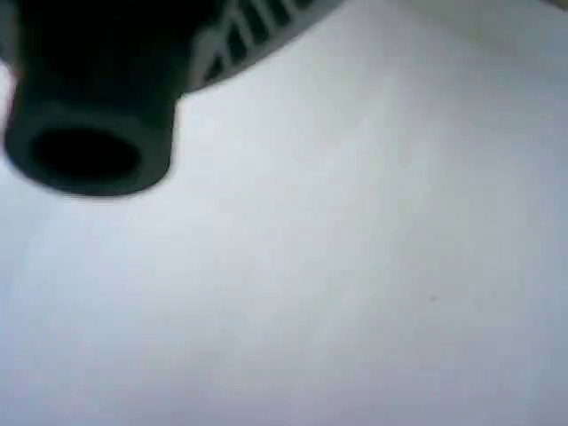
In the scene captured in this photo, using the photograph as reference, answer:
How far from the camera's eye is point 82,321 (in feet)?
0.74

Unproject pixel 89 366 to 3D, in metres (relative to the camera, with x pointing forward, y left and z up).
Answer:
(0.228, 0.116, -0.087)

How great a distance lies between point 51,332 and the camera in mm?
225

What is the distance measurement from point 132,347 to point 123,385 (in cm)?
2.3

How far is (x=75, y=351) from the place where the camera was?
227mm

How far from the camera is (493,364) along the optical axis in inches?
9.95

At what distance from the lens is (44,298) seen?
0.22m

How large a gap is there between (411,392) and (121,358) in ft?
0.57

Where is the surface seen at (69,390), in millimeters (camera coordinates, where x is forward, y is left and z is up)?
(229, 128, -101)

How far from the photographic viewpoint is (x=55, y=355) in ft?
0.74

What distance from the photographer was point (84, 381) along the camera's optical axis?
229 mm

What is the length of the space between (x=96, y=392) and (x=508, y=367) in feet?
0.82

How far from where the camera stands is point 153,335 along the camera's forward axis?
230 mm

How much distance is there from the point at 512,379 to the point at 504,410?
2.1 cm

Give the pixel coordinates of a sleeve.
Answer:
(90,146)
